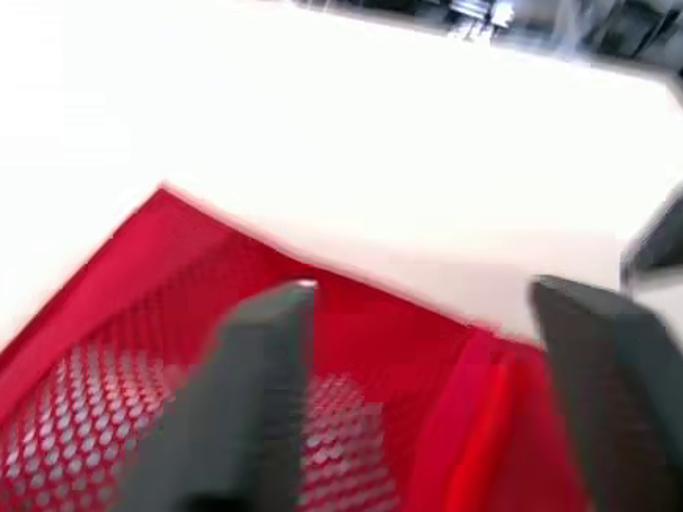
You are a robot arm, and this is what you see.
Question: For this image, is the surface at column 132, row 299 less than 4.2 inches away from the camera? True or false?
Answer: False

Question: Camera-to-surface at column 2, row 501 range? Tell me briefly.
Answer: Around 5.7 inches.

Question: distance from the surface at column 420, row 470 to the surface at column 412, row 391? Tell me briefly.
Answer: ~1.0 inches

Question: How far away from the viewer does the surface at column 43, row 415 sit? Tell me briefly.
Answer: Roughly 6.4 inches.

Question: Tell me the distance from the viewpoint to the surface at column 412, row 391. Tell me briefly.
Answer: 7.4 inches or so.

